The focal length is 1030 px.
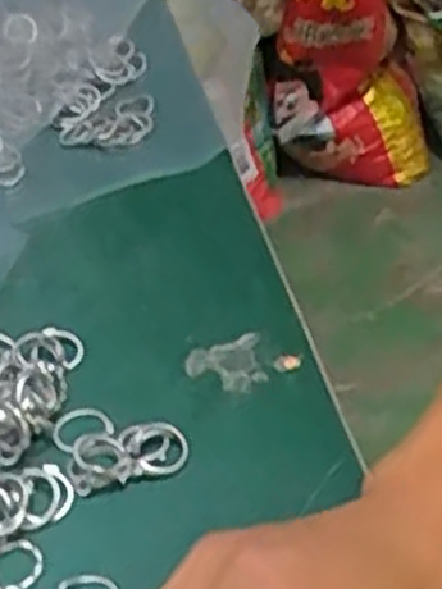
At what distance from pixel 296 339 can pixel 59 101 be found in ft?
0.797

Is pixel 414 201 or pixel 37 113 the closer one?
pixel 37 113

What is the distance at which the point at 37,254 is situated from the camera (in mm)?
476

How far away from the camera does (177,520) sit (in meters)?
0.362

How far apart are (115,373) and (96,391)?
13 mm

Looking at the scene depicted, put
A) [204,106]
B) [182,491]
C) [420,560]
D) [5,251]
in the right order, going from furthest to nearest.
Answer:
[204,106]
[5,251]
[182,491]
[420,560]

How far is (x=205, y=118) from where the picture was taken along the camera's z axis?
1.868ft

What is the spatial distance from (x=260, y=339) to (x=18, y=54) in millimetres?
281

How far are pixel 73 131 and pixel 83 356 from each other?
185 mm

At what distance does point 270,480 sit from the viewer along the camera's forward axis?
1.222 feet

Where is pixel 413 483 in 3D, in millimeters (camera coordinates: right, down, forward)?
(57, 56, 300)

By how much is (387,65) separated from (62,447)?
5.253ft

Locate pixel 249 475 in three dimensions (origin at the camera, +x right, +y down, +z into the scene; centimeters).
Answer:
(1.0, 6.7, 37.4)

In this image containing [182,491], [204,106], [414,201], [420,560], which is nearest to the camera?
[420,560]

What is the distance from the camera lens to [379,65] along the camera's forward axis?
1.864 m

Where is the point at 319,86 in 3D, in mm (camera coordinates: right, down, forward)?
(172, -362, 1818)

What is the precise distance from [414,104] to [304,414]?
5.199ft

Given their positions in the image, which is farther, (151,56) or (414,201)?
(414,201)

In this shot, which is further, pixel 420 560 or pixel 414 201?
pixel 414 201

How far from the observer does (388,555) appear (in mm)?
267

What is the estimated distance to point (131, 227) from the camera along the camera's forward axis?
50.1 cm

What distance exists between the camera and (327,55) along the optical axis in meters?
1.798

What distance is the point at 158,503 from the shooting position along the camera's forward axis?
36.9cm
